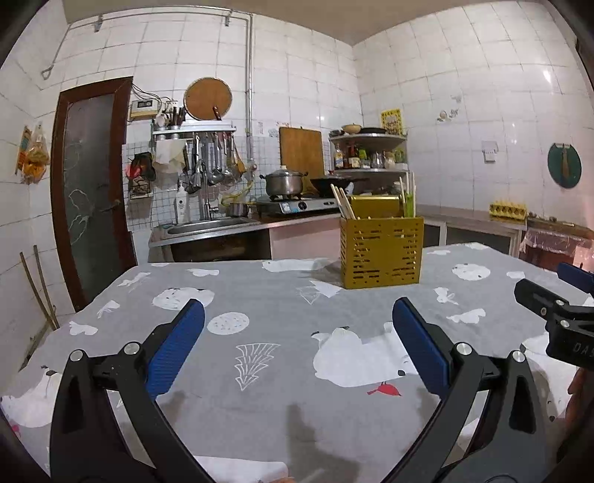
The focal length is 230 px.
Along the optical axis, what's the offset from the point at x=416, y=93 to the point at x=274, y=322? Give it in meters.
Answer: Something like -1.33 metres.
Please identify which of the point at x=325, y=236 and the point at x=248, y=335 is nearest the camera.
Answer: The point at x=248, y=335 sits closer.
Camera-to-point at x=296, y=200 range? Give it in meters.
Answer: Maybe 1.41 metres.
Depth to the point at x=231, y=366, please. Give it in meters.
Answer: Depth: 0.22 metres.
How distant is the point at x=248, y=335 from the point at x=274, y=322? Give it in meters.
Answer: Best guess: 0.05 metres.
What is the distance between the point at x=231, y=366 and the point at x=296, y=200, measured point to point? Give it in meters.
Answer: Approximately 1.25 metres.
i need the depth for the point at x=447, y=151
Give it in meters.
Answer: Somewhere near 1.56 metres.
